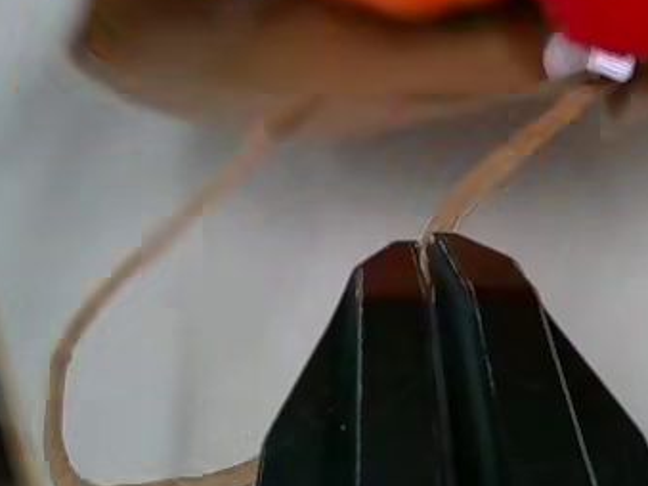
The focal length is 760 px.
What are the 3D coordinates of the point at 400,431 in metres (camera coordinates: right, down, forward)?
(0.006, 0.015, 0.062)

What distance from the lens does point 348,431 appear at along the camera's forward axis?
0.063 metres

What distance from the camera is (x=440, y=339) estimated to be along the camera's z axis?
0.238 feet

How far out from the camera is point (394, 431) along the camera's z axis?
0.205 ft

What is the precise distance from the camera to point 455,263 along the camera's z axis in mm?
80

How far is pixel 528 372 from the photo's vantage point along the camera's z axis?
0.066 metres

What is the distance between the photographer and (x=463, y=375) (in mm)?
68

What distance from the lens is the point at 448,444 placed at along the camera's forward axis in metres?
0.063

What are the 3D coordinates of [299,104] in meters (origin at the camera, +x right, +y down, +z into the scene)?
(-0.005, -0.029, 0.157)

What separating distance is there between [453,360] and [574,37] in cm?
7.4

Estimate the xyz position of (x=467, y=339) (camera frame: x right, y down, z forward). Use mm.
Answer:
(13, 9, 70)

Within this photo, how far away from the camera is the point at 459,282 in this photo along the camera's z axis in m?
0.075

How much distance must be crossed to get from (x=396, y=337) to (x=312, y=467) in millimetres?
14

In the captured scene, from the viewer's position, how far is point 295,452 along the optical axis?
0.065m

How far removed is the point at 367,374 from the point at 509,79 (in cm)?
9.5
